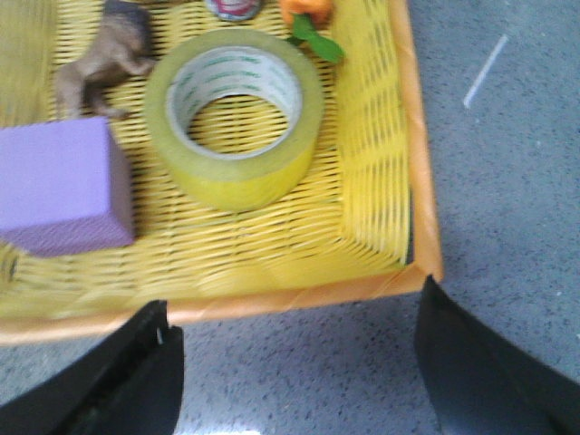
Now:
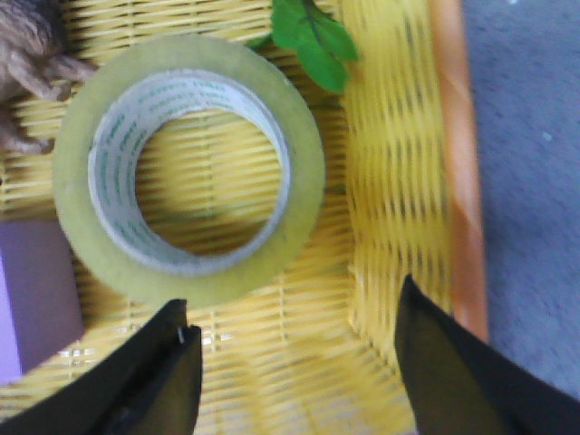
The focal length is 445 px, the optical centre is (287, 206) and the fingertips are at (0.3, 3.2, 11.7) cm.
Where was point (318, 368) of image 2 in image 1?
[315, 258]
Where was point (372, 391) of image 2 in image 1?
[359, 268]
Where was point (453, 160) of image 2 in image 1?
[406, 93]
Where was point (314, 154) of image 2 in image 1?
[316, 93]
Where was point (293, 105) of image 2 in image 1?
[304, 66]
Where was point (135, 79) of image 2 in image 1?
[204, 49]
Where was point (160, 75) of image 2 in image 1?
[220, 48]
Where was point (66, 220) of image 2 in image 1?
[149, 125]
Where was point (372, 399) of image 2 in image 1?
[359, 272]
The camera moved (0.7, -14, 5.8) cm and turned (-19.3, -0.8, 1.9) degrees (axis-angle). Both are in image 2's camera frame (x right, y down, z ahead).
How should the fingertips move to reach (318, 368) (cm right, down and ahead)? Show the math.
Same point in image 1: (315, 258)
Lens distortion: small
Without the rotation = (315, 258) rotated by (19.3, 0.8, -1.9) degrees = (321, 105)
Parallax in y = 105 - 368 = -263 px
Pixels from centre = 105 - 206 = -101 px
Depth = (focal length * move down - pixels from centre * move ahead) / parallax = (445 * (-14) - (-101) * 5.8) / (-263) = (-6230 - (-585.8)) / (-263) = -5644.2 / (-263) = 21.5 cm
Right of the camera = (x - centre x) * depth / focal length = (318 - 287) * 21.5 / 445 = 1.5 cm
Down from the camera = (y - centre y) * depth / focal length = (368 - 206) * 21.5 / 445 = 7.8 cm
From the fingertips = (right, down, depth) - fingertips = (1.5, 7.8, 21.5) - (0.3, 3.2, 11.7) = (1.2, 4.6, 9.8) cm
Between the fingers? no
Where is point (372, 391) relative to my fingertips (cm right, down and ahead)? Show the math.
Same point in image 1: (359, 268)
Lens distortion: small
Without the rotation = (359, 268) rotated by (19.3, 0.8, -1.9) degrees = (366, 114)
Parallax in y = 114 - 391 = -277 px
Pixels from centre = 114 - 206 = -92 px
Depth = (focal length * move down - pixels from centre * move ahead) / parallax = (445 * (-14) - (-92) * 5.8) / (-277) = (-6230 - (-533.6)) / (-277) = -5696.4 / (-277) = 20.6 cm
Right of the camera = (x - centre x) * depth / focal length = (372 - 287) * 20.6 / 445 = 3.9 cm
Down from the camera = (y - centre y) * depth / focal length = (391 - 206) * 20.6 / 445 = 8.6 cm
From the fingertips = (right, down, depth) - fingertips = (3.9, 8.6, 20.6) - (0.3, 3.2, 11.7) = (3.6, 5.4, 8.9) cm
Between the fingers? no
